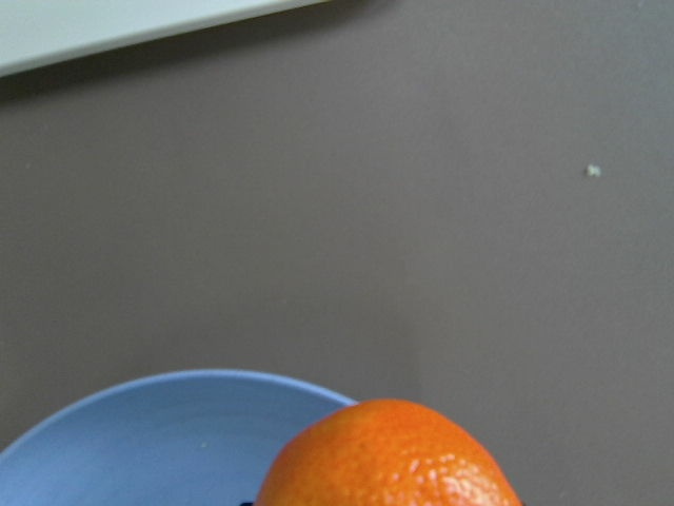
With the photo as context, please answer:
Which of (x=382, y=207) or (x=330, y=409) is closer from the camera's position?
(x=330, y=409)

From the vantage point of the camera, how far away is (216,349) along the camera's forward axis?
0.205 m

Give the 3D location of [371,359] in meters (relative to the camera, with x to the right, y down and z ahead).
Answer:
(0.014, 0.045, 0.204)

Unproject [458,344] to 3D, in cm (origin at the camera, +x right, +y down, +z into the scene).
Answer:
(5.0, 3.9, 20.4)

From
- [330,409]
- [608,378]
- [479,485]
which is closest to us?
[479,485]

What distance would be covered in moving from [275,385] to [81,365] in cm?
9.0

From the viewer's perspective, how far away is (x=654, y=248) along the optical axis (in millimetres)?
206

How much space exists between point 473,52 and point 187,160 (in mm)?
135

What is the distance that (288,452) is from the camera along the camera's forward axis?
0.122 m

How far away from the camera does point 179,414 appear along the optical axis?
0.606ft

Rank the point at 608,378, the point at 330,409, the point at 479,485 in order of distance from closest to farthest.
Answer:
the point at 479,485 < the point at 330,409 < the point at 608,378

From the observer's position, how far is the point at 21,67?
215 millimetres

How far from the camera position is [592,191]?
20.9 centimetres

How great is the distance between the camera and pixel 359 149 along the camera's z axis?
0.697 feet

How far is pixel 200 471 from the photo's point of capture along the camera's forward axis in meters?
0.189

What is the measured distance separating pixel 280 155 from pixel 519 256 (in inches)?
4.39

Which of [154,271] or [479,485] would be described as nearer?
[479,485]

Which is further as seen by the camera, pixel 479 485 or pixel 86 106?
pixel 86 106

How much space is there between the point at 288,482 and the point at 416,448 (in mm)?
31

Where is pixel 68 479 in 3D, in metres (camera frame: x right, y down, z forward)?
(-0.100, 0.085, 0.180)

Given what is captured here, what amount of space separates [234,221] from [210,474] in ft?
0.335

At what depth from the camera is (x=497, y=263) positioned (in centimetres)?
20.7

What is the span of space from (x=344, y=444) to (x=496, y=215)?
13.1 centimetres
